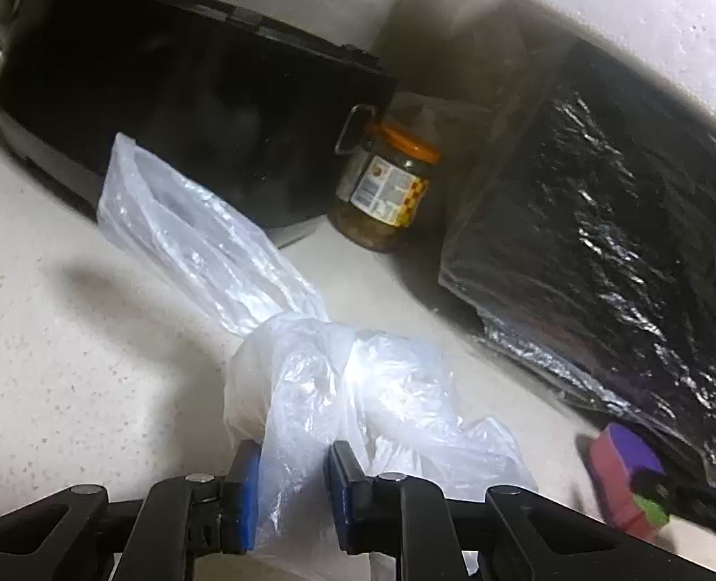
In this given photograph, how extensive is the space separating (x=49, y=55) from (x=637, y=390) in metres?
0.54

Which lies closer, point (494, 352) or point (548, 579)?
point (548, 579)

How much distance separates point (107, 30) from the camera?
0.28m

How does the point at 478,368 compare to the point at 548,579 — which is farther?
the point at 478,368

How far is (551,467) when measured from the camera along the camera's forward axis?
359 mm

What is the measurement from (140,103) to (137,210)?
15.2 centimetres

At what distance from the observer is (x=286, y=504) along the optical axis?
0.432 feet

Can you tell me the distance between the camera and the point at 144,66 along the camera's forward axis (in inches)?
11.12

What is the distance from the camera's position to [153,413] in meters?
0.23

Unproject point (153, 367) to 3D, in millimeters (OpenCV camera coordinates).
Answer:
(-109, 41, 260)

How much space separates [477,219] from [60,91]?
34.0 centimetres

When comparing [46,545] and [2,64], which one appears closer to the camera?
[46,545]

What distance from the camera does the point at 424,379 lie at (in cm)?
15.9

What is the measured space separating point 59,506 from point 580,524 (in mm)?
93

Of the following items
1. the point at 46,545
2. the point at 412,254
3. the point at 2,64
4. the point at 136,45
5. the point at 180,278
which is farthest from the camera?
the point at 412,254

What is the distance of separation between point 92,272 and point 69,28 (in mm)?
181

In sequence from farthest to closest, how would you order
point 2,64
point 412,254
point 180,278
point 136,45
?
point 412,254, point 2,64, point 136,45, point 180,278

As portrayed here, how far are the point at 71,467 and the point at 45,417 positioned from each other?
0.099ft

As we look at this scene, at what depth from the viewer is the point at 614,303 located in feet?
1.28

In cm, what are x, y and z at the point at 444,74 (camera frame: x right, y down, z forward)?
(12.3, -29.0, 65.0)

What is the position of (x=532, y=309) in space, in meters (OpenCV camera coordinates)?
(0.148, 0.014, 0.419)

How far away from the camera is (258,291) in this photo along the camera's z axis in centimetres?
18.8

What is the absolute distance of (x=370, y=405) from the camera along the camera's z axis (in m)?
0.15
